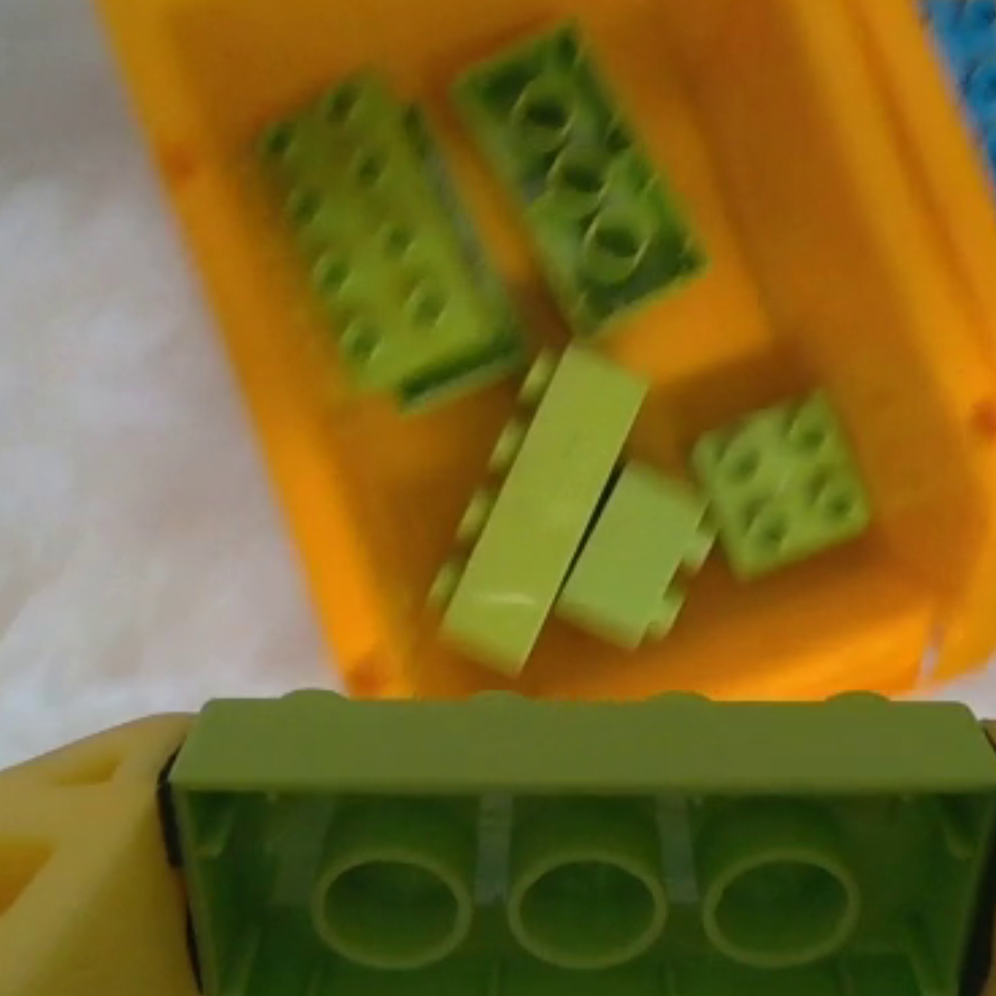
- The lime green lego @ (x=613, y=239): how wide, in centimetres? No need to be exact.
- 3 cm.
- how long the lime green lego @ (x=613, y=239) in real life
Use centimetres. No need to be exact.
- 6 cm.
- What's the depth of the lime green lego @ (x=613, y=239) in this frame, in centimetres? No need to be exact.
- 24 cm.
